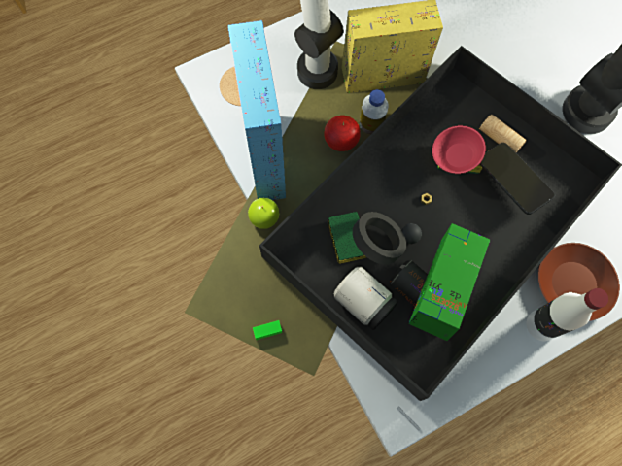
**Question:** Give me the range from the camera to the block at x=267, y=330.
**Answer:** Its depth is about 1.114 metres.

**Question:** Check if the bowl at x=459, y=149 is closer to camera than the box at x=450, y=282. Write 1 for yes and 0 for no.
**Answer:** 0

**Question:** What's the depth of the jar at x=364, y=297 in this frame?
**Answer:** The camera is 1.079 metres from the jar at x=364, y=297.

